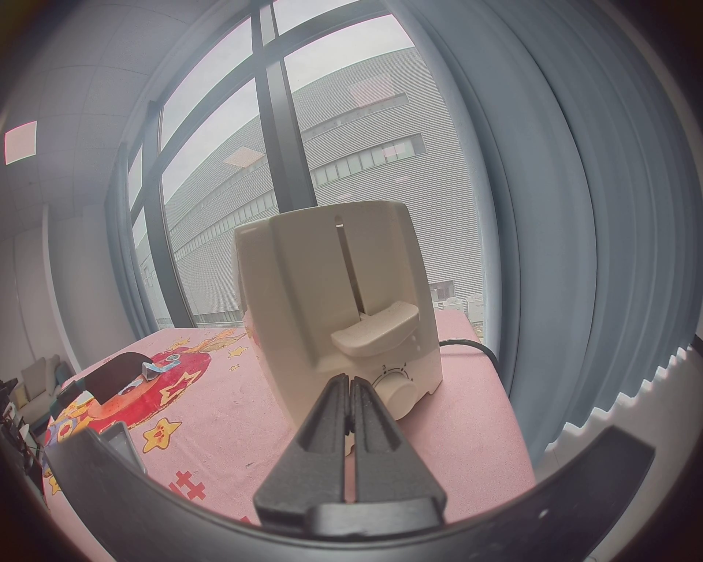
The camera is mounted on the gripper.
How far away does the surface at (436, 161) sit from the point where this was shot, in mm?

494 mm

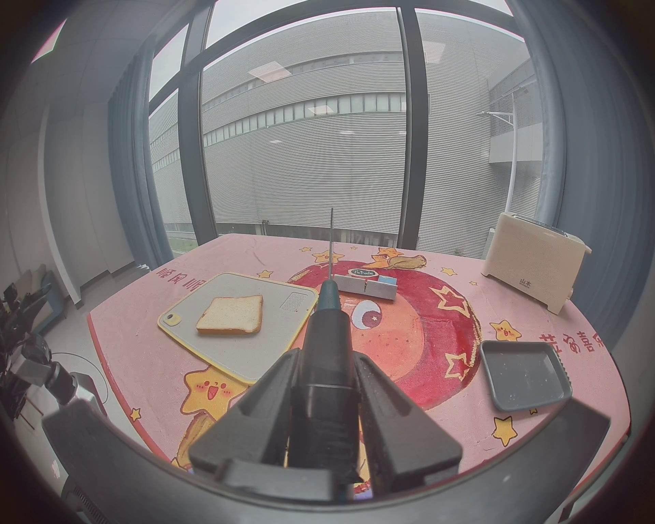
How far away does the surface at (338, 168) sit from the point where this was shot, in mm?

826 mm

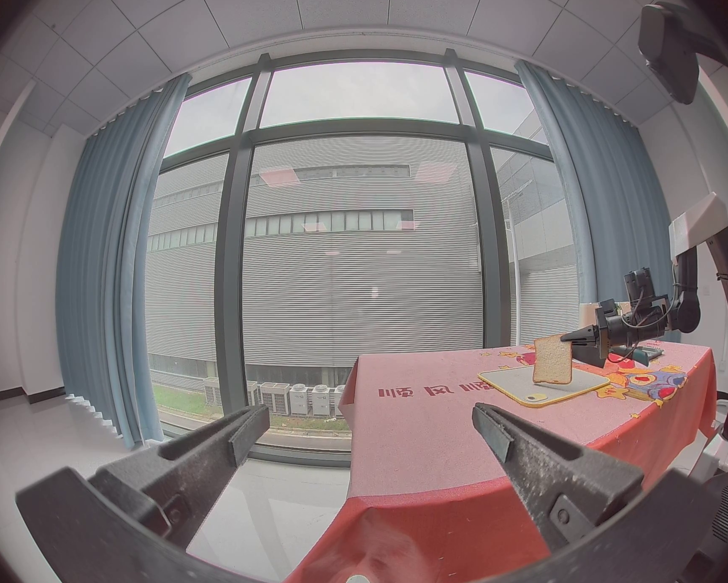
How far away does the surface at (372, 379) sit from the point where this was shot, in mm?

474 mm

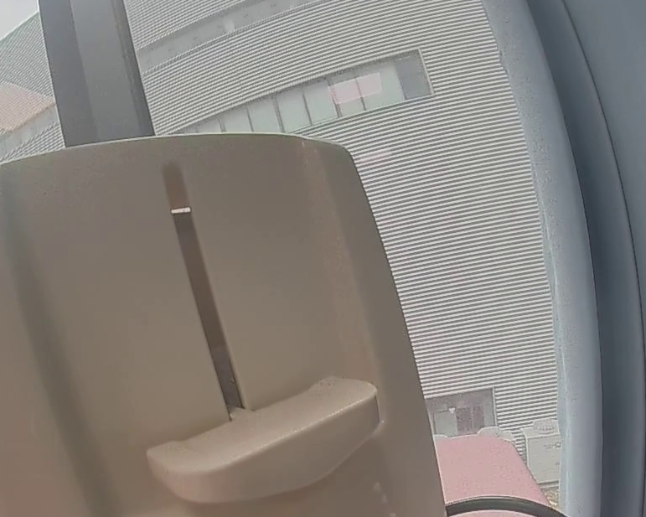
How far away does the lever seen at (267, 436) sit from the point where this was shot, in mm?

75 mm

